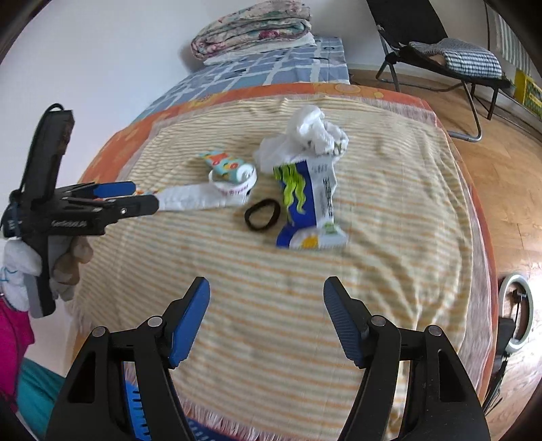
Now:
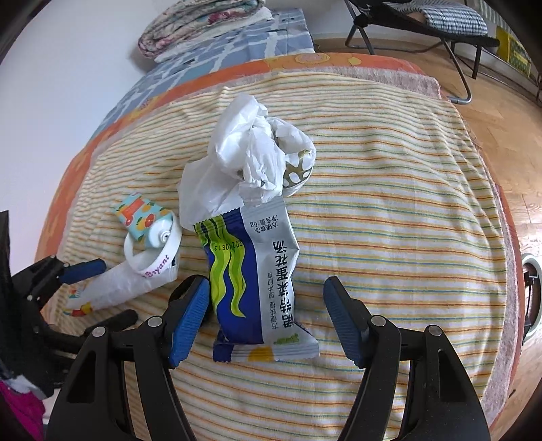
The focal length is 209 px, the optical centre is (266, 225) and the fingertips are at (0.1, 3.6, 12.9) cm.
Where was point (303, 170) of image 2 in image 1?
[341, 148]
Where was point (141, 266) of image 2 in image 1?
[224, 187]
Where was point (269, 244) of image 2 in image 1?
[321, 180]
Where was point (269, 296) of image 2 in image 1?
[320, 203]
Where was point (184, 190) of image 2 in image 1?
[264, 151]
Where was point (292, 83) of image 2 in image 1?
[333, 105]
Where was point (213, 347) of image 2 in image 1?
[277, 237]
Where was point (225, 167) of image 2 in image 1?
[301, 137]
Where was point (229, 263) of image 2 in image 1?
[295, 188]
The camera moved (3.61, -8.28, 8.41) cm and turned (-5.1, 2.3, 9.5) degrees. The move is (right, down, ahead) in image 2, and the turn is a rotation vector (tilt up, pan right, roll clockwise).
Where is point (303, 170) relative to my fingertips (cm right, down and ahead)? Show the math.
Same point in image 1: (341, 148)
Lens distortion: too large to triangulate
Depth ~ 11.9 cm
Right of the camera = (x - centre x) * depth / focal length = (303 - 266) * 11.9 / 209 = 2.1 cm
Down from the camera = (y - centre y) * depth / focal length = (170 - 225) * 11.9 / 209 = -3.1 cm
Offset = (right, down, depth) - fingertips = (2.1, -3.1, 11.9) - (0.1, 3.6, 12.9) = (2.0, -6.7, -1.0) cm
Would closing now pinch that exact spot? no
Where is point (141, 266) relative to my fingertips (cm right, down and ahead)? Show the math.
Same point in image 1: (224, 187)
Lens distortion: too large to triangulate
Depth ~ 13.3 cm
Right of the camera ~ -9.3 cm
Down from the camera ~ 3.0 cm
Offset = (right, down, depth) - fingertips = (-9.3, 3.0, 13.3) - (0.1, 3.6, 12.9) = (-9.4, -0.6, 0.4) cm
Would closing now pinch that exact spot? no
